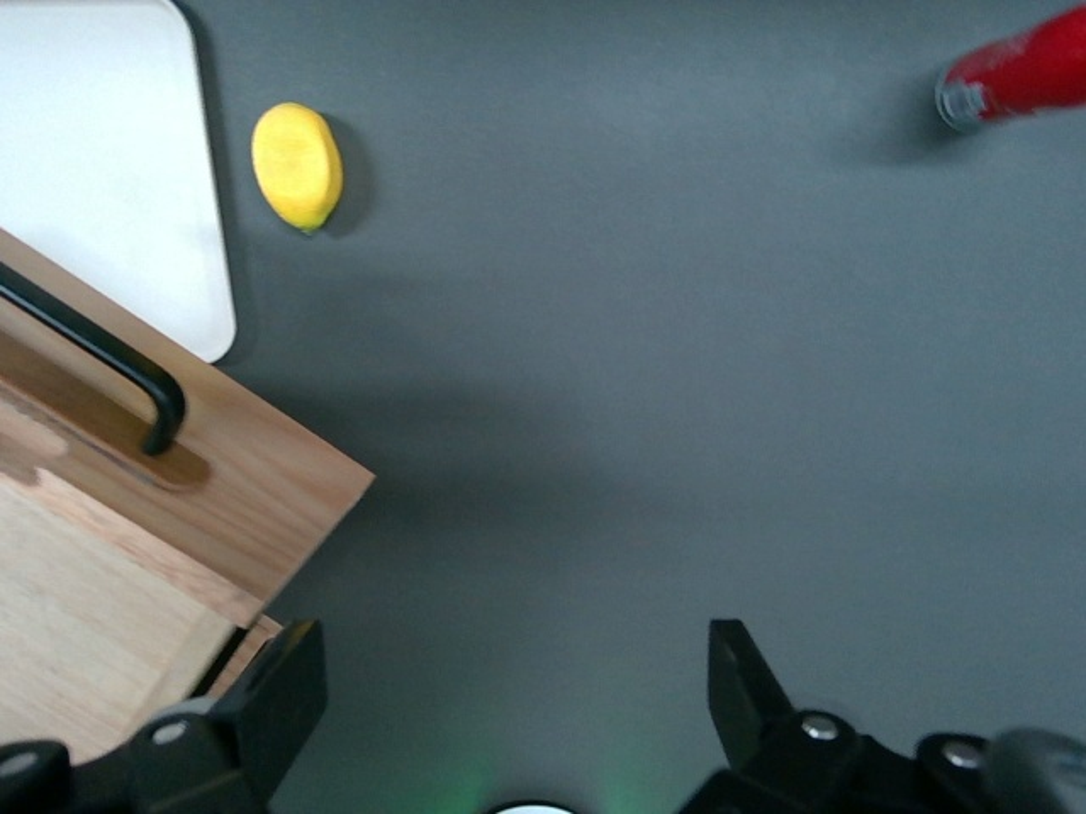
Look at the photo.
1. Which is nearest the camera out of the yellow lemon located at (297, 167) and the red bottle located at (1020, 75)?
red bottle
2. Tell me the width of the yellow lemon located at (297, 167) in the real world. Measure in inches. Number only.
2.3
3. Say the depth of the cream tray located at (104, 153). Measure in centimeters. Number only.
48.5
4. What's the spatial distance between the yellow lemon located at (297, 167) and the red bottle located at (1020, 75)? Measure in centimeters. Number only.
45.2
